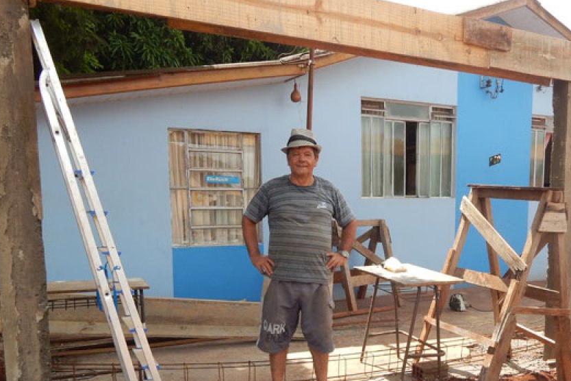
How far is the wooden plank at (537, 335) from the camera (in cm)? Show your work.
Opposite edges: (515, 327), (555, 343)
Physical span ≈ 34.7 cm
Apparent span = √((555 - 515)² + (343 - 327)²) = 43 px
Focal length ≈ 560 px
Distance = focal length × physical span / apparent span = 560 × 34.7 / 43 = 451.9 cm
